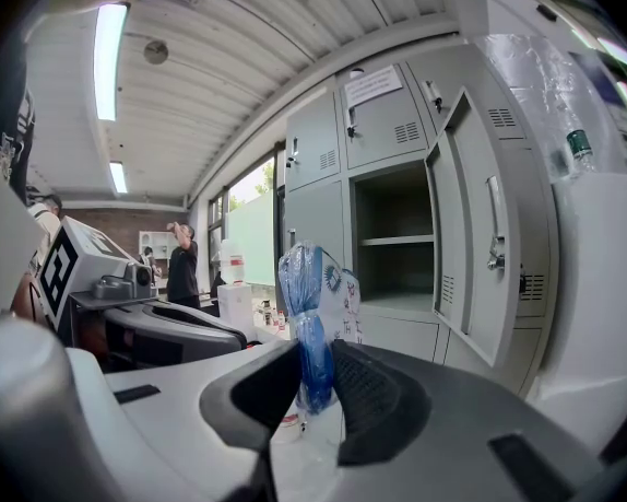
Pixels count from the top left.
the blue-and-white packet at pixel [305, 299] camera distance	0.11 metres
the surface at [215, 258] distance from viewpoint	3.25 metres
the blue-and-white packet at pixel [305, 299] → the surface at [318, 370] length	0.05 metres
the surface at [205, 253] camera range	3.44 metres
the surface at [175, 255] camera range	1.47 metres
